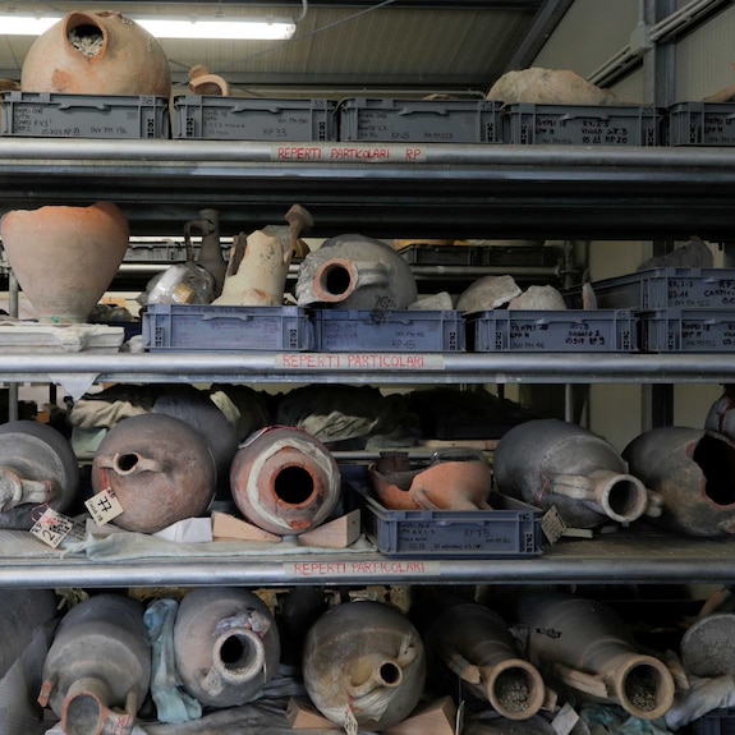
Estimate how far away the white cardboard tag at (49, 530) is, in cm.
235.0
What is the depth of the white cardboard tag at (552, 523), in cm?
243.6
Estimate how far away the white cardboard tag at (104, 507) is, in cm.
233.2
